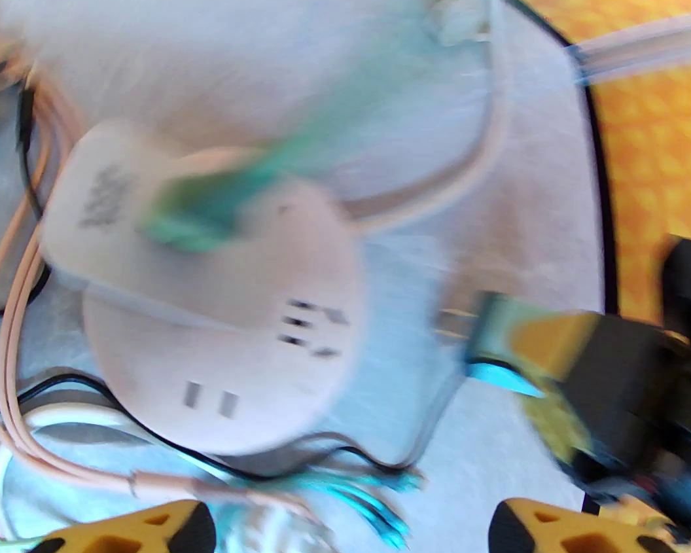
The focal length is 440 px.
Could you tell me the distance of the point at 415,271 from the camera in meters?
0.224

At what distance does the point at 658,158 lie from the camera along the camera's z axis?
382 millimetres

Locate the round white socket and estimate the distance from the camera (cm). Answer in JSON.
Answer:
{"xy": [214, 355], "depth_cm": 13.4}

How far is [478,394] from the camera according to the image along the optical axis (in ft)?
0.820

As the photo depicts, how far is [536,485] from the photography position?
0.972 feet

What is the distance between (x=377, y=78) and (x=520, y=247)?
0.487 ft

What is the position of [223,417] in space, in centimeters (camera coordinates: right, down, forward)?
(-4.0, 4.6, 13.4)

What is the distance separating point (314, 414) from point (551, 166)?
28.3 centimetres

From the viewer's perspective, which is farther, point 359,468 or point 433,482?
point 433,482

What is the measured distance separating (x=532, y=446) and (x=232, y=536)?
237 millimetres

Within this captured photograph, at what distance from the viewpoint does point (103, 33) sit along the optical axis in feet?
0.445

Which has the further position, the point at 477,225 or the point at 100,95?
the point at 477,225

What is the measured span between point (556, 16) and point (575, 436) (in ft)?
1.435

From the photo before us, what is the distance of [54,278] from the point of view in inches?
5.00

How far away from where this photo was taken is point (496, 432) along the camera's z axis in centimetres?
26.1

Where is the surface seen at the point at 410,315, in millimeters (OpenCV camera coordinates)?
(33, 20, 220)

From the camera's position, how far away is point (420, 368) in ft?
0.730

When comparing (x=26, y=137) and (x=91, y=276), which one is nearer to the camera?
(x=91, y=276)
